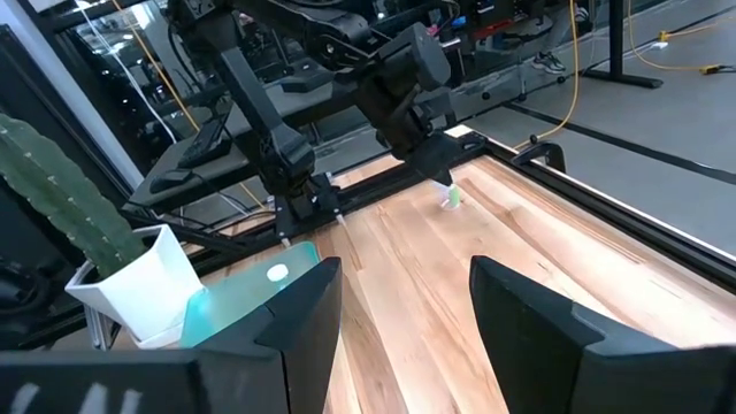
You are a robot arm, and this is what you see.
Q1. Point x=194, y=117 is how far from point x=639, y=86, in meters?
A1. 3.48 meters

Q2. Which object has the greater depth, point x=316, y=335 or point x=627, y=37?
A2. point x=627, y=37

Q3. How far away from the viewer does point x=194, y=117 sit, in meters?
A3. 3.21 meters

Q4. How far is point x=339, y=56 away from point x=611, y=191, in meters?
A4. 1.76 meters

